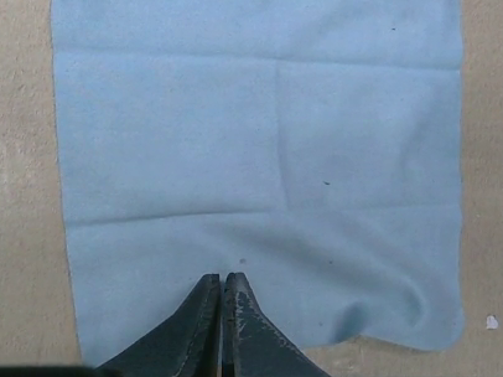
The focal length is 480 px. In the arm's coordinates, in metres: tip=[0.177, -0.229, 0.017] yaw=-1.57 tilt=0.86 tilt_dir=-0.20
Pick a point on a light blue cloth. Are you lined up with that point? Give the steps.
Light blue cloth: pixel (259, 87)
Spot straight below the gripper: (220, 280)
Error right in the picture ≈ 0.012 m
Error up in the picture ≈ 0.062 m
Picture right, in the arm's axes = (cos(yaw), sin(yaw)) = (cos(-1.57), sin(-1.57)) = (0.001, -1.000)
Picture up, in the arm's axes = (-sin(yaw), cos(yaw)) = (1.000, 0.001)
Move = error right × picture right + error up × picture up = 0.012 × (0.001, -1.000) + 0.062 × (1.000, 0.001) = (0.062, -0.012) m
New position = tip + move = (0.177, -0.229) + (0.062, -0.012) = (0.239, -0.241) m
Distance to move = √(0.062² + (-0.012)²) = 0.063 m
Lined up (within 0.02 m)? 0.063 ≥ 0.02, so no
